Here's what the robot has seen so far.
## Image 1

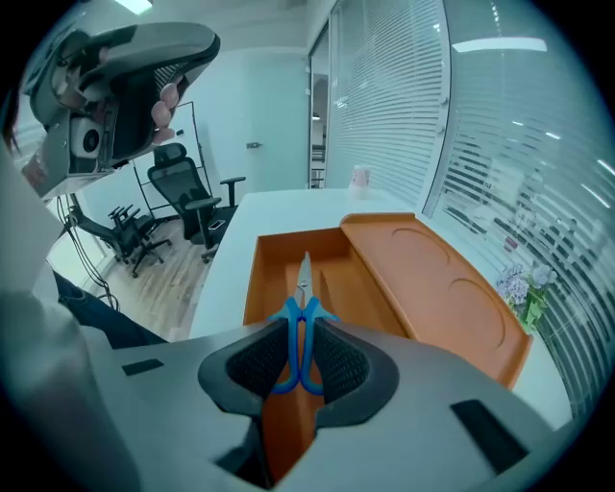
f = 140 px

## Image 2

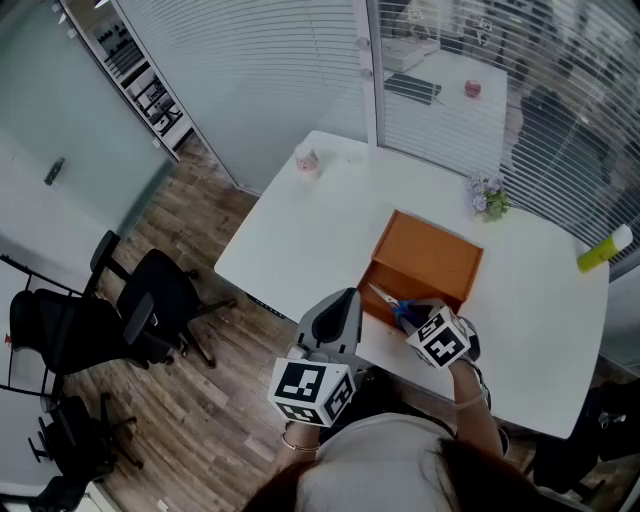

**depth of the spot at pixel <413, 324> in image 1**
9.2 cm

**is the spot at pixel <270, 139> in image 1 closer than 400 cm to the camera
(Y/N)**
Y

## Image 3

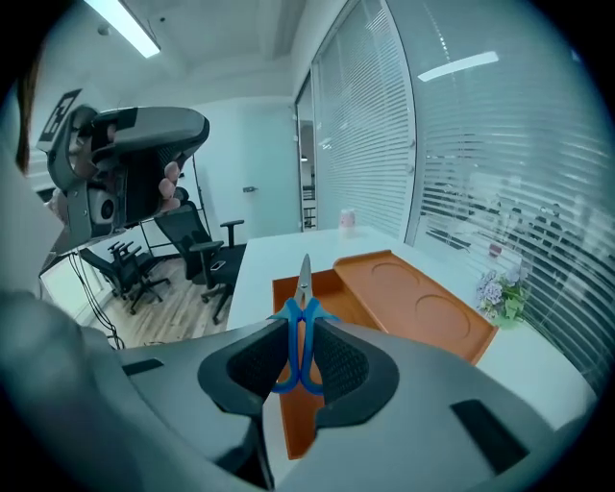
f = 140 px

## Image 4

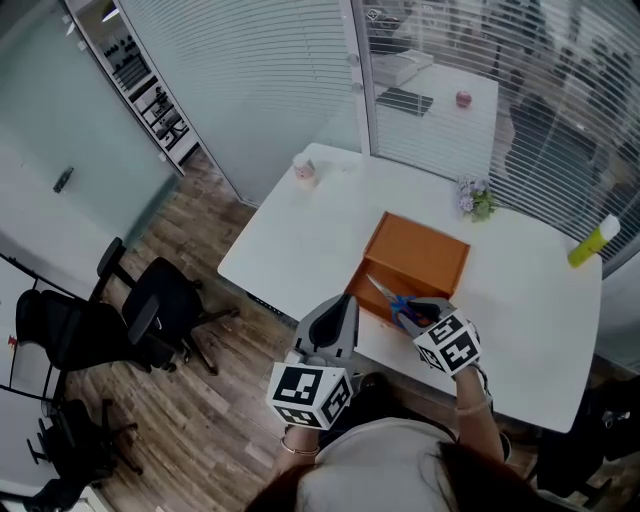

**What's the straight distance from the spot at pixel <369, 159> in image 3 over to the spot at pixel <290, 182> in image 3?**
167.0 cm

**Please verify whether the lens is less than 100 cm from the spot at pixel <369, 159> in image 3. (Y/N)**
Y

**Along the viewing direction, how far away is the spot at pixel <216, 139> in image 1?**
157.2 cm

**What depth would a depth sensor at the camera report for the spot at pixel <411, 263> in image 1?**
14.1 cm

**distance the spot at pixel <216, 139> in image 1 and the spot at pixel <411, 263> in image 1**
247.8 cm

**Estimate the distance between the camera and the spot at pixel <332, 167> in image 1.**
113.5 cm

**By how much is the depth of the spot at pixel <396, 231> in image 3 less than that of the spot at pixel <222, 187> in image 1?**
144.7 cm

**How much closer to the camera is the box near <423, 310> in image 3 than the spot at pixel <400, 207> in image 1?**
29.1 cm

